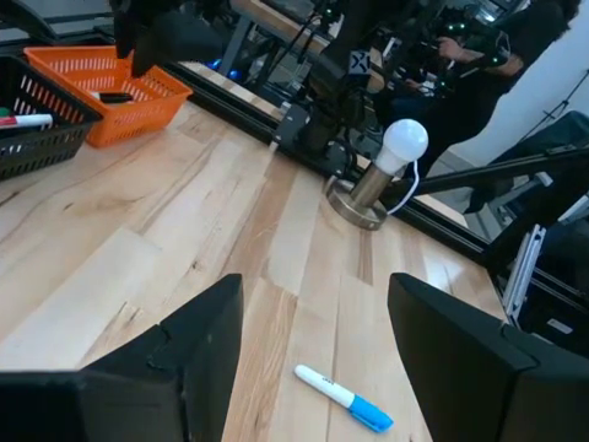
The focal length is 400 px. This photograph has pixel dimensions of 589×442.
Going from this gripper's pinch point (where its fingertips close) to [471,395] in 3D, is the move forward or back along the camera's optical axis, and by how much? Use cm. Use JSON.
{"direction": "back", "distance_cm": 4.0}

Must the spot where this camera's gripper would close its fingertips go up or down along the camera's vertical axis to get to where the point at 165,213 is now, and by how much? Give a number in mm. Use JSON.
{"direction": "up", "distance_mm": 28}

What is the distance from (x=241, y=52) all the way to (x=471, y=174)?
1693mm

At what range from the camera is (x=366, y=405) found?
0.31m

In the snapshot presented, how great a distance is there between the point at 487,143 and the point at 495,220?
6.442 feet

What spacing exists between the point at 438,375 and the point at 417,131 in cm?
49.3

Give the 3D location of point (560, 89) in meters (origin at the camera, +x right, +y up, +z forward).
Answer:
(2.454, 1.219, 3.718)

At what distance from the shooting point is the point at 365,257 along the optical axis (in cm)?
51.5

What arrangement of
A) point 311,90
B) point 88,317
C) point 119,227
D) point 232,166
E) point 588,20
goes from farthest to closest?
1. point 588,20
2. point 311,90
3. point 232,166
4. point 119,227
5. point 88,317

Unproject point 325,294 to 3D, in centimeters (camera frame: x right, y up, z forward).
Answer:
(3.2, -7.6, 41.7)

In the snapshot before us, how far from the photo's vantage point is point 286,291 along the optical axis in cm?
39.0

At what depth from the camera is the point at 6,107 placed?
37.7 cm

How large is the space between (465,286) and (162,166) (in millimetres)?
460

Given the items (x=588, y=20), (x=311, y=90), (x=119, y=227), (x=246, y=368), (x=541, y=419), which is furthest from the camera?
(x=588, y=20)

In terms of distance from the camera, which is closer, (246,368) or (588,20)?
(246,368)

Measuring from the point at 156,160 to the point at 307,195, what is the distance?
21.4 centimetres

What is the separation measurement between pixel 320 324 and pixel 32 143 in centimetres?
29.4

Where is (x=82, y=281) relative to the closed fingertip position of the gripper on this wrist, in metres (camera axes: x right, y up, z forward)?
(-0.163, -0.025, 0.177)

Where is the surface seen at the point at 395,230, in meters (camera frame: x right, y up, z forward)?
(0.158, -0.015, 0.627)

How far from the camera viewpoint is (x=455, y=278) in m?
0.60

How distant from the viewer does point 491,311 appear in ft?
1.88

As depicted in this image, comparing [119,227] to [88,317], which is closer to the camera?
[88,317]

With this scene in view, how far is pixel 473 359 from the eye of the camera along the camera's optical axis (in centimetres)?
7.0

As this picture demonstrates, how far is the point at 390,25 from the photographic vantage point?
52.3 cm

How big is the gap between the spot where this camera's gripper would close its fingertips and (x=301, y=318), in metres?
0.27

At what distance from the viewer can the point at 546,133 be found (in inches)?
91.51

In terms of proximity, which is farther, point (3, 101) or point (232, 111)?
point (232, 111)
